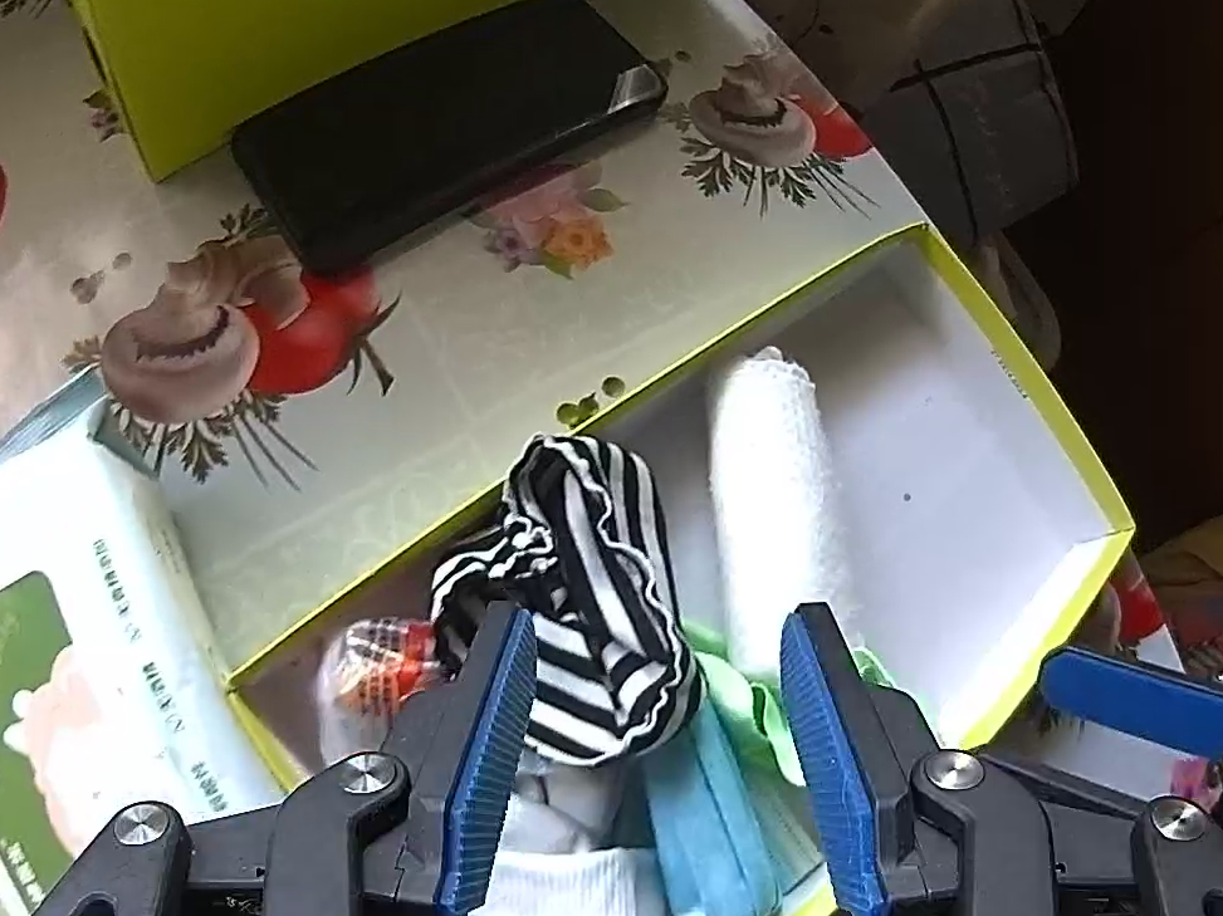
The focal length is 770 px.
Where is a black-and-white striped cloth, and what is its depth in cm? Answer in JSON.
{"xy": [582, 592], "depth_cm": 18.8}
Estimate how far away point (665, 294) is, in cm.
27.5
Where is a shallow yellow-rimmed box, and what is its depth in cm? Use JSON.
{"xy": [1035, 391], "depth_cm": 27.5}
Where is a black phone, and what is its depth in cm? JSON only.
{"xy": [456, 127], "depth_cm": 26.3}
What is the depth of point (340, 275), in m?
0.24
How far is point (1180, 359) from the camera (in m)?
0.82
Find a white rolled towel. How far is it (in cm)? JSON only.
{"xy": [771, 504], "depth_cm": 22.5}
